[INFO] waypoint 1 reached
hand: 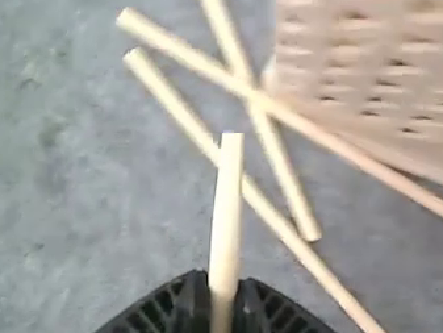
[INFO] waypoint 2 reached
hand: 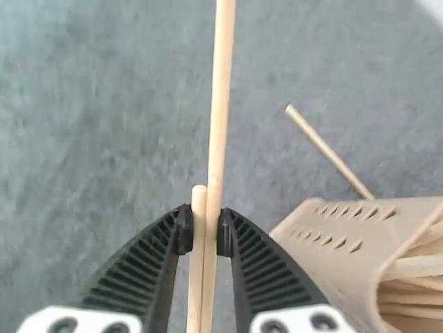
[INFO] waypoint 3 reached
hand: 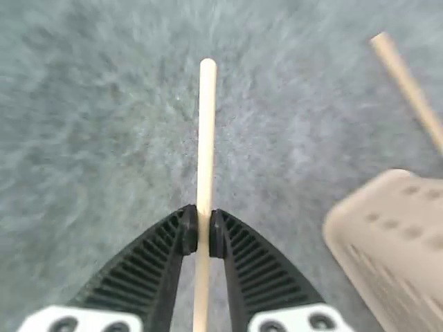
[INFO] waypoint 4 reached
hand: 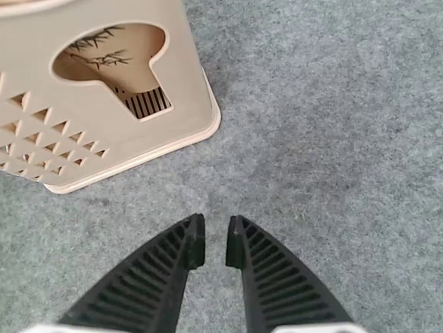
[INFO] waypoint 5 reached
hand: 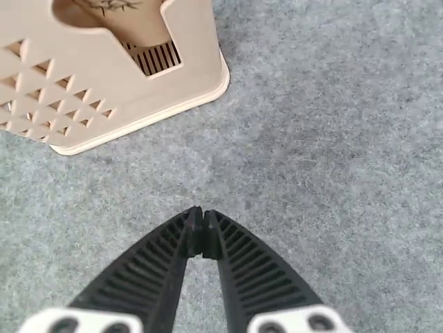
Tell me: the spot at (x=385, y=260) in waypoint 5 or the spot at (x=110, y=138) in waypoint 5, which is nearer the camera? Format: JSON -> {"result": "spot at (x=385, y=260) in waypoint 5"}
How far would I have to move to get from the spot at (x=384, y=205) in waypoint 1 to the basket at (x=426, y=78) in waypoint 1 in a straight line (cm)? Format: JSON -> {"result_cm": 8.3}
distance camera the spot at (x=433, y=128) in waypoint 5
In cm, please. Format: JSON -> {"result_cm": 21.1}
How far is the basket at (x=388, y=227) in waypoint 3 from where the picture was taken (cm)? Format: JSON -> {"result_cm": 15.3}
